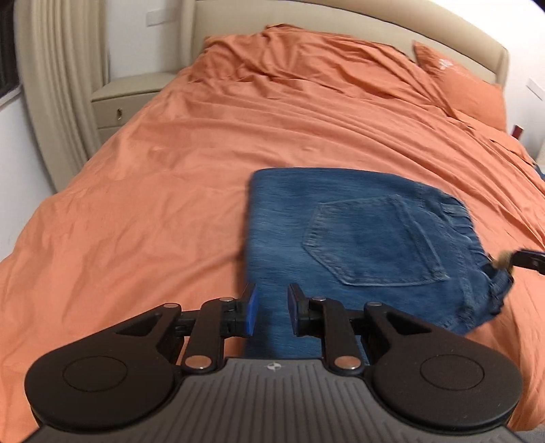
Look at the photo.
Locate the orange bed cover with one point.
153,190
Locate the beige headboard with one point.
340,24
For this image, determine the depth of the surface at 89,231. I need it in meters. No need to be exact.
approx. 0.24 metres
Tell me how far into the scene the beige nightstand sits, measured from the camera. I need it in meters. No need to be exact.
approx. 0.89 metres
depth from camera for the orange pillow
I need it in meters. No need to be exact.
approx. 0.82 metres
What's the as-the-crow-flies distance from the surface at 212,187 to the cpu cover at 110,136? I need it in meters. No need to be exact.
no cpu cover in this image
